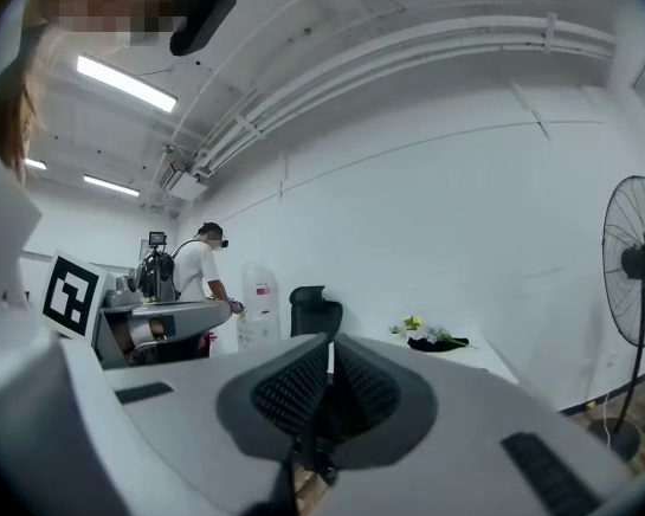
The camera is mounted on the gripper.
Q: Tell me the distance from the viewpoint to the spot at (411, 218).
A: 3.6 feet
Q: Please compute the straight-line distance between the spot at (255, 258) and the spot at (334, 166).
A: 4.2 feet
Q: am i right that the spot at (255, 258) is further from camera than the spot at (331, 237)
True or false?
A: True
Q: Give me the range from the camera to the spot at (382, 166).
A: 4.0 feet
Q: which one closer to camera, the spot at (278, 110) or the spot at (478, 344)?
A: The spot at (478, 344)
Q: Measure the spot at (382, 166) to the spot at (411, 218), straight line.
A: 1.6 feet
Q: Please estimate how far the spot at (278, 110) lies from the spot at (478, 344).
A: 7.5 feet
